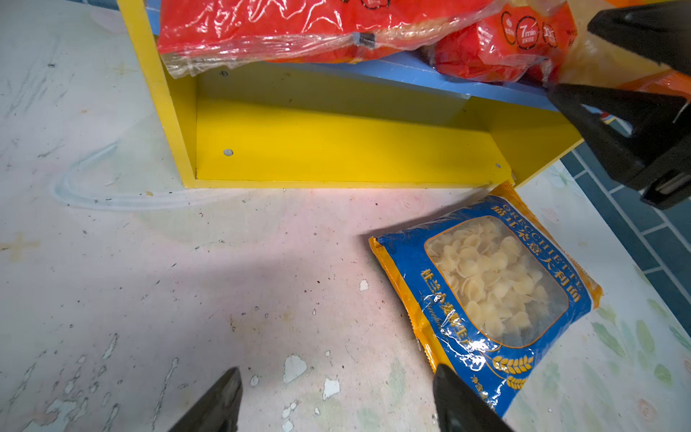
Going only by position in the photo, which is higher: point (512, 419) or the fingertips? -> the fingertips
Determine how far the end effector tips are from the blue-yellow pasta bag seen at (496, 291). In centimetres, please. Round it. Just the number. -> 22
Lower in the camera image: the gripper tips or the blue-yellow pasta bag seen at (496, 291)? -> the gripper tips
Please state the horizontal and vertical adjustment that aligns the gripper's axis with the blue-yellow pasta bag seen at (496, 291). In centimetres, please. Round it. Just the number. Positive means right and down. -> (16, 7)
